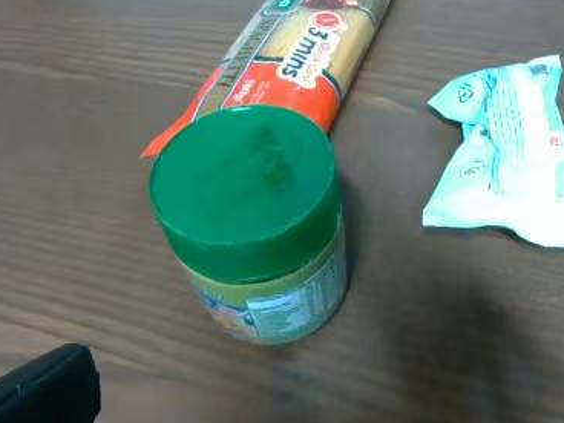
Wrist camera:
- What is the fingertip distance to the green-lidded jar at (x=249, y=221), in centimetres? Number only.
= 7.5
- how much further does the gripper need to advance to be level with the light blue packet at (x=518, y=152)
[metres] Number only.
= 0.142
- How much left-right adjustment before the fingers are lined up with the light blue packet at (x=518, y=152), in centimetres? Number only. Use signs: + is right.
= 8.3
